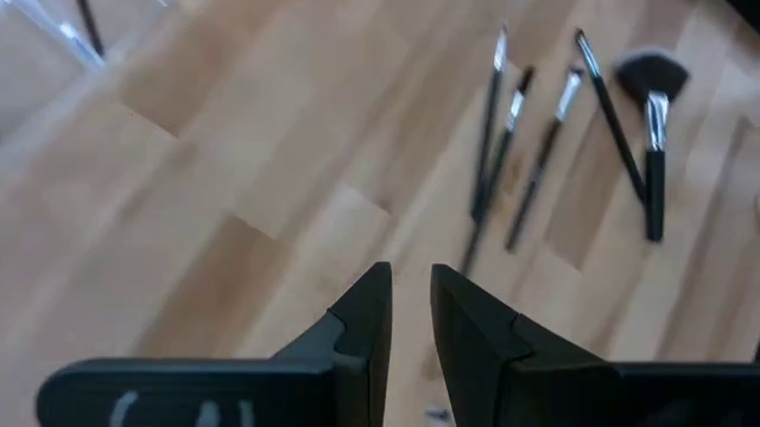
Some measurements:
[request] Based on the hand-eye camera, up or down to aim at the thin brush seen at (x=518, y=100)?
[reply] That's a move up.
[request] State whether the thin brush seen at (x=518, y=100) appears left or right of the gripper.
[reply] It's right for the thin brush seen at (x=518, y=100).
